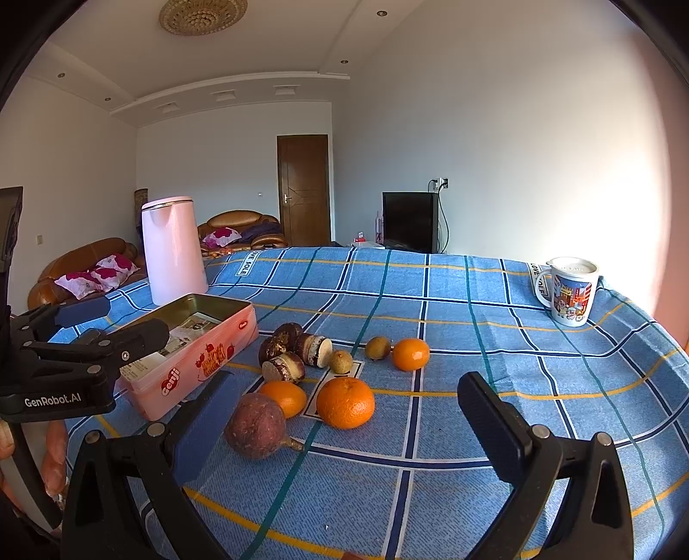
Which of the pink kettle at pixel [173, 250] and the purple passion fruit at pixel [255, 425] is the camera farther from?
The pink kettle, by depth.
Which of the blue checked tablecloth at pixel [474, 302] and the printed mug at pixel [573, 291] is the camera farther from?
The blue checked tablecloth, by depth.
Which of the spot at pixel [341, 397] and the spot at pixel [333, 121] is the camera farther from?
The spot at pixel [333, 121], by depth.
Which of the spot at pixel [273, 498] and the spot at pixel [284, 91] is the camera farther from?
The spot at pixel [284, 91], by depth.
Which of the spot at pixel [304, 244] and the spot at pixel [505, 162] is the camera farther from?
The spot at pixel [304, 244], by depth.
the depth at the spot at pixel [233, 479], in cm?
The camera is 14.3 centimeters from the spot at pixel [233, 479].
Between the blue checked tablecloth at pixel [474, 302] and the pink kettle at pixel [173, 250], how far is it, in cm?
About 56.7 centimeters apart.
